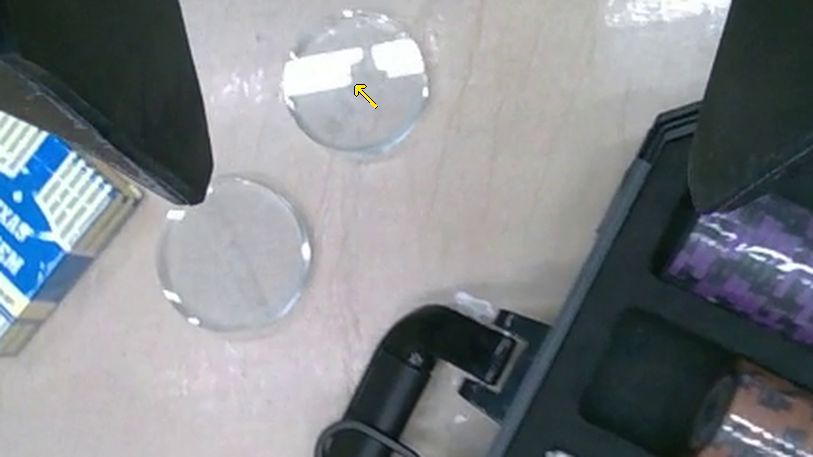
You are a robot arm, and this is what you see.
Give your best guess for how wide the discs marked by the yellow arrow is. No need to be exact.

I'd put it at 0.06 m.

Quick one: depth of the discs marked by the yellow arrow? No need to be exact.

I'd say 0.33 m.

